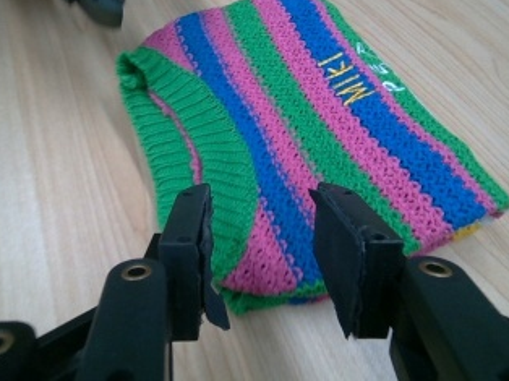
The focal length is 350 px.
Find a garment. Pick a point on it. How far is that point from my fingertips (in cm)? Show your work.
Where the fingertips would meet: pixel (262, 206), depth ~ 11.2 cm
Garment: pixel (271, 109), depth ~ 16.8 cm
Ahead = object depth - fingertip depth = 16.8 - 11.2 = 5.6 cm
Right of the fingertips ~ 0.9 cm
Down from the fingertips ~ -4.3 cm
Distance = sqrt(ahead**2 + right**2 + down**2) = sqrt(5.6**2 + 0.9**2 + (-4.3)**2) = 7.1 cm
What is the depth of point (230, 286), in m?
0.113
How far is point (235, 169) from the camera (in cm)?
14.7
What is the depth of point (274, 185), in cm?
13.9
